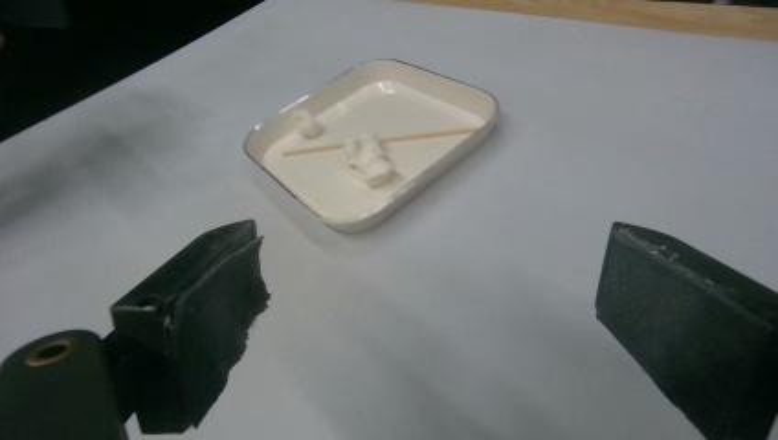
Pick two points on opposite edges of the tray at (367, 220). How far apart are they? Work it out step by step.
Real span: about 14.8 cm
Edge pixels: (291, 194), (446, 77)
Apparent span = sqrt((446 - 291)^2 + (194 - 77)^2) = 194 px
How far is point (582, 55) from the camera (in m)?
0.319
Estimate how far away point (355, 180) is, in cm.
27.5
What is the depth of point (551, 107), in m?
0.284
